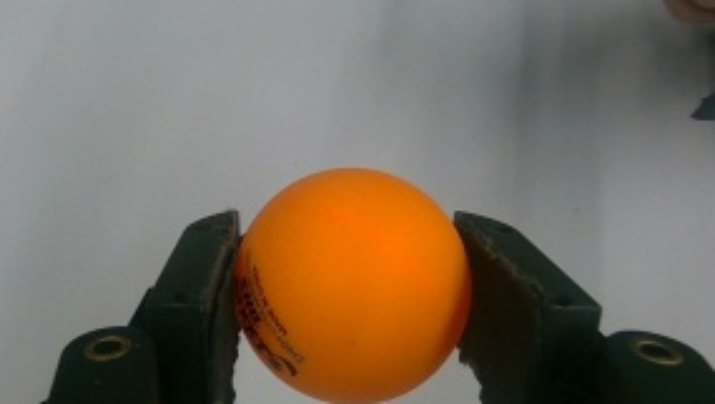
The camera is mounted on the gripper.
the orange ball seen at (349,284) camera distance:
70 millimetres.
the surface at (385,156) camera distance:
274 millimetres.
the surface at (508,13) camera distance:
319 millimetres.
